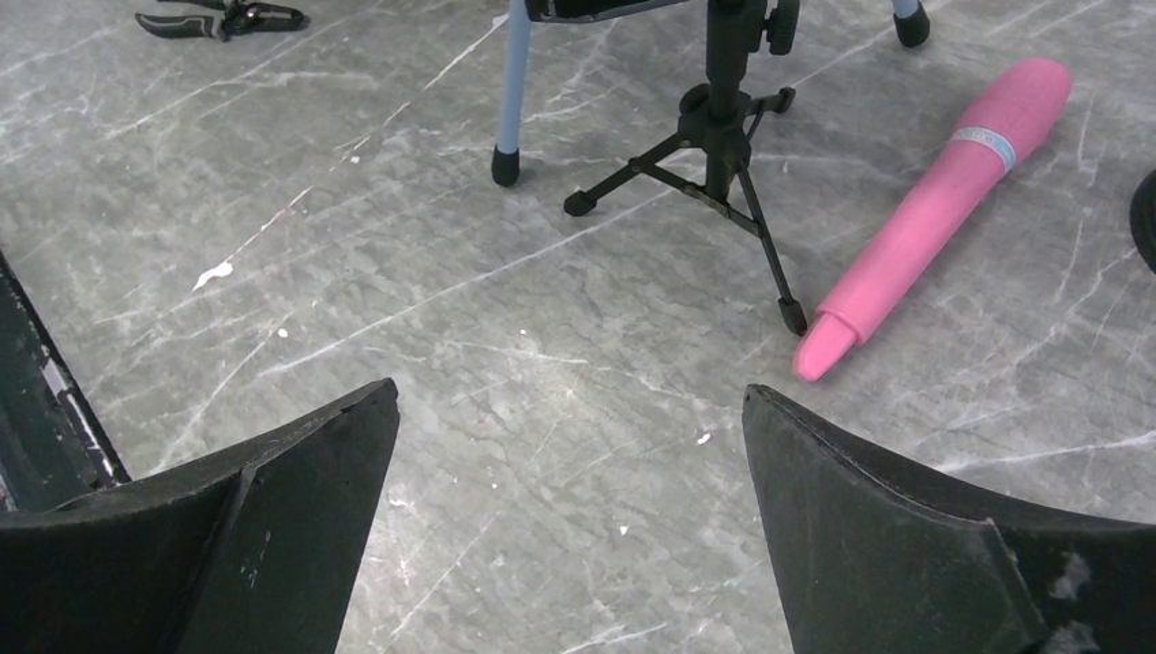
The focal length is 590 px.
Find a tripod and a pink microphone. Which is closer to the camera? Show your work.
Tripod: pixel (716, 108), depth ≈ 29.0 cm
Pink microphone: pixel (1009, 119), depth ≈ 33.1 cm
Depths: 29.0 < 33.1
Closer to the camera: tripod
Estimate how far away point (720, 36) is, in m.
0.247
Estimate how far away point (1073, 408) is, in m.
0.312
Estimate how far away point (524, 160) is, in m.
0.425
